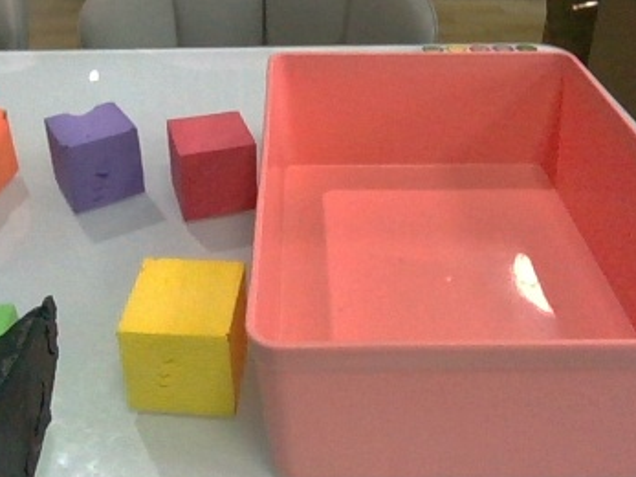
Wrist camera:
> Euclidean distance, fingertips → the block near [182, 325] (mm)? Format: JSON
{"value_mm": 294}
